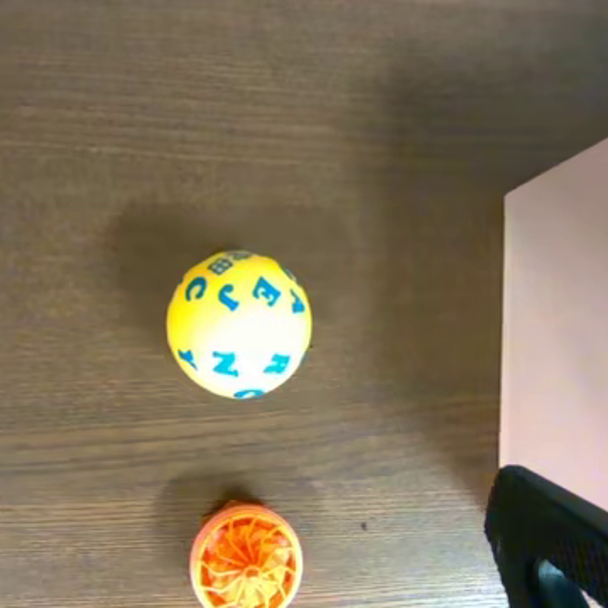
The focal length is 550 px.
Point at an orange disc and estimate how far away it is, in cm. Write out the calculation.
Pixel: (245, 559)
Edges: (190, 554), (301, 554)
Size in pixels = 301 − 190 = 111 px
Physical size ≈ 5.1 cm
Depth = focal length × physical size / size in pixels = 550 × 5.1 / 111 = 25.3 cm
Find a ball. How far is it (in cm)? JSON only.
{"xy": [240, 325], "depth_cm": 22.5}
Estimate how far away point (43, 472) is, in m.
0.269
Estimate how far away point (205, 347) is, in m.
0.229
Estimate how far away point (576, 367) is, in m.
0.258
